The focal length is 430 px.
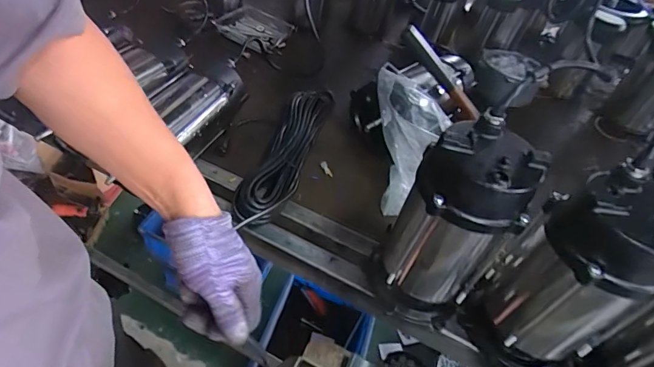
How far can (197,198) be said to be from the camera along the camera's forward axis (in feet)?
1.28

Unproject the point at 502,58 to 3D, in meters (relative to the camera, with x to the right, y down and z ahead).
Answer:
(0.425, -0.308, 1.082)

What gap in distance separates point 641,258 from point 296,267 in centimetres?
43.6

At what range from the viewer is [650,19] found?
3.265 feet

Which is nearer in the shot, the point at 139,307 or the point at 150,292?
the point at 150,292

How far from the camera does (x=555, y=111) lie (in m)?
1.12

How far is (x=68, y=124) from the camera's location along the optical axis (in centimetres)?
36.8

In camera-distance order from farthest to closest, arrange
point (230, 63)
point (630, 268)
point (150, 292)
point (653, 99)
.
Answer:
point (150, 292)
point (653, 99)
point (230, 63)
point (630, 268)

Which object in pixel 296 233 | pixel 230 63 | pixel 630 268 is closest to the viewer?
pixel 630 268

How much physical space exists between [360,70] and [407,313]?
691 mm

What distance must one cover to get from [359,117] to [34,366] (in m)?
0.67

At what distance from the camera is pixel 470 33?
4.285 ft

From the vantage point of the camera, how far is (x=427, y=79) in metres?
0.87

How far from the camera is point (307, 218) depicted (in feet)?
2.40

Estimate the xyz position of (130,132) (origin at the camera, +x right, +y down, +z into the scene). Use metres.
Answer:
(-0.179, -0.046, 0.370)

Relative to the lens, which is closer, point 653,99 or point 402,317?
point 402,317

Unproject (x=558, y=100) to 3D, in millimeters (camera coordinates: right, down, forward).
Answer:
(569, -208, 1117)

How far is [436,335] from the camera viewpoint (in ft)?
2.15

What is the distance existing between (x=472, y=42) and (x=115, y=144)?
3.943 feet

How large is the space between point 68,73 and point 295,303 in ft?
4.00

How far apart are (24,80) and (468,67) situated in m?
0.84

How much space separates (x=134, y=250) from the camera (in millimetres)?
1561

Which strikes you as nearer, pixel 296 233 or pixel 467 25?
pixel 296 233
